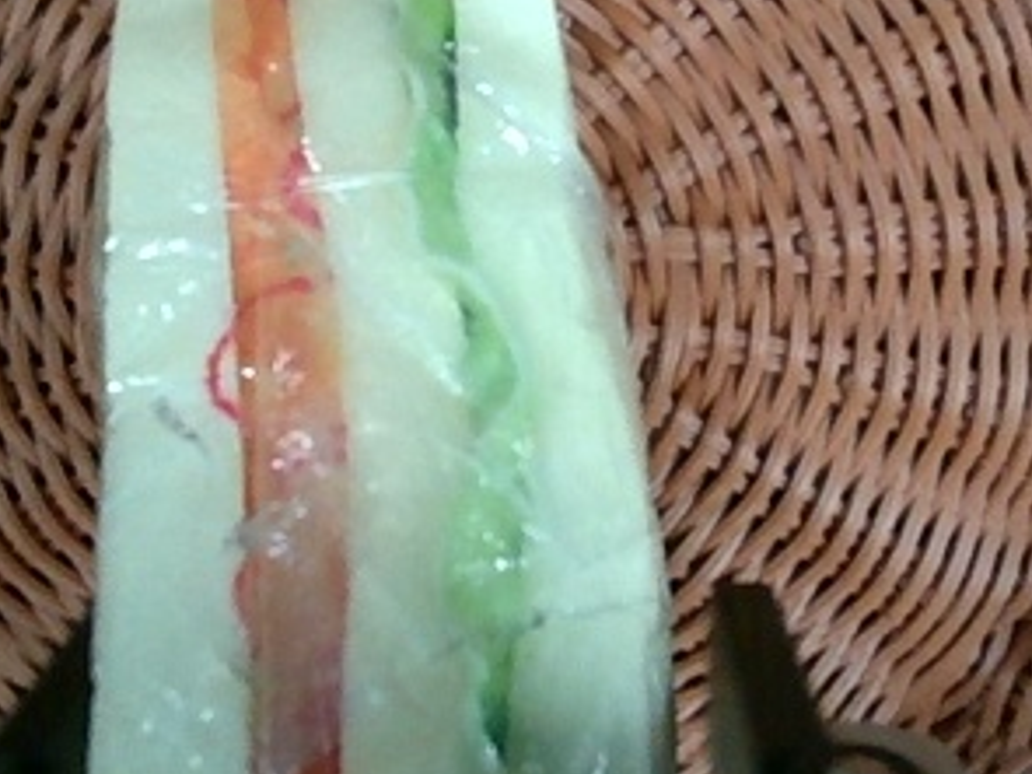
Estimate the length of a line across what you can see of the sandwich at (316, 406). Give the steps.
True size ≈ 5.2 cm
Edge pixels: (103, 406), (634, 406)
Size in pixels = 634 - 103 = 531 px
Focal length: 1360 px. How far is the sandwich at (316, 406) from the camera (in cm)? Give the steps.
Distance = focal length · true size / size in pixels = 1360 · 5.2 / 531 = 13.3 cm
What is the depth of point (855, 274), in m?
0.20
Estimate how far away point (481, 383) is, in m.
0.14
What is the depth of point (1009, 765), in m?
0.20
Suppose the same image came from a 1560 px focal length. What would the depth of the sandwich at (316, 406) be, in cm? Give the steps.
Distance = focal length · true size / size in pixels = 1560 · 5.2 / 531 = 15.3 cm
